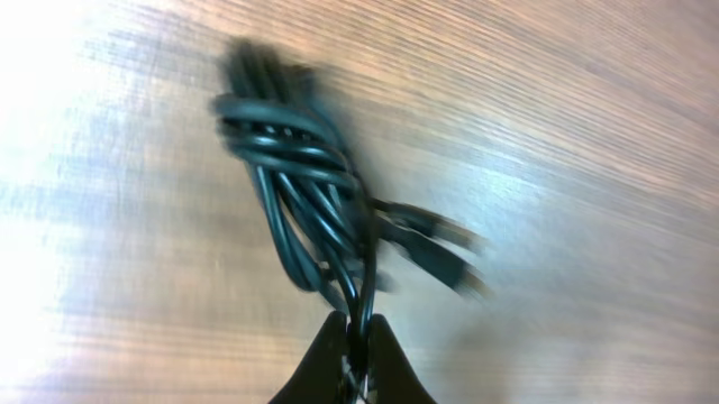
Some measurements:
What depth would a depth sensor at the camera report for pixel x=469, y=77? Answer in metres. 0.186 m.
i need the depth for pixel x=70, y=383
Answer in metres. 0.164 m.
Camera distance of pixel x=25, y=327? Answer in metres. 0.152 m.
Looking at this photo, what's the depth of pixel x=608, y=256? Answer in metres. 0.250 m.
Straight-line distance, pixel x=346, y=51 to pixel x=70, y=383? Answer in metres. 0.196 m.
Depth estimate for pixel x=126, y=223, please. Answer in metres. 0.154 m.
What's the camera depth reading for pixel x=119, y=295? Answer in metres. 0.161 m.
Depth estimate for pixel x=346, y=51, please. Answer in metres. 0.165 m.
